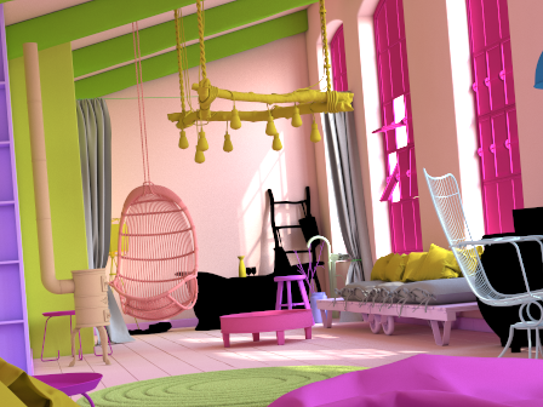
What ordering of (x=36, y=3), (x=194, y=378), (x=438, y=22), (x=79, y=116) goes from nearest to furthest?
(x=194, y=378) < (x=36, y=3) < (x=438, y=22) < (x=79, y=116)

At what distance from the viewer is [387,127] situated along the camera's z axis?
463 inches

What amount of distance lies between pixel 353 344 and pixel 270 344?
1.03 metres

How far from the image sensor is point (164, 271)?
14.1 metres

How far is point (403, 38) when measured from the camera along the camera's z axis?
11.7 meters

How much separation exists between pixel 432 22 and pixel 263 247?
4948mm

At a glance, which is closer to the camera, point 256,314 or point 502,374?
point 502,374

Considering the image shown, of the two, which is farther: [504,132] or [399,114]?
[399,114]

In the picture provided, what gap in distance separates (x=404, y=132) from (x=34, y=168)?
16.2 ft

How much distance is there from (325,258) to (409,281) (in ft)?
15.0

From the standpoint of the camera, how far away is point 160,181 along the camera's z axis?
46.5 feet

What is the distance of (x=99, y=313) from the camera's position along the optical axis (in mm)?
9163

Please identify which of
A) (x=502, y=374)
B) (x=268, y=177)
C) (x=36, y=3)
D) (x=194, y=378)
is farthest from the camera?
(x=268, y=177)

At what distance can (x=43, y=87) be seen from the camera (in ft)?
35.1

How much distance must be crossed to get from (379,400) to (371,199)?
10279 mm

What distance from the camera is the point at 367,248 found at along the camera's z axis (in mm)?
12579

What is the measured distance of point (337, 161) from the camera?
12678 millimetres

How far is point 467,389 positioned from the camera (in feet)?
8.48

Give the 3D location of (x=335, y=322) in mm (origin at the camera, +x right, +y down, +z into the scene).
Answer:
(743, 1397, 12525)

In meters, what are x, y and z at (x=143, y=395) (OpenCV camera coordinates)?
(-0.73, 1.10, 6.11)

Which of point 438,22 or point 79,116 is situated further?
point 79,116

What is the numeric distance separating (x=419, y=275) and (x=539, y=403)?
24.6 ft

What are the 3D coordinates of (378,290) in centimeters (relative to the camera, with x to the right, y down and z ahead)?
(99, 80, 988)
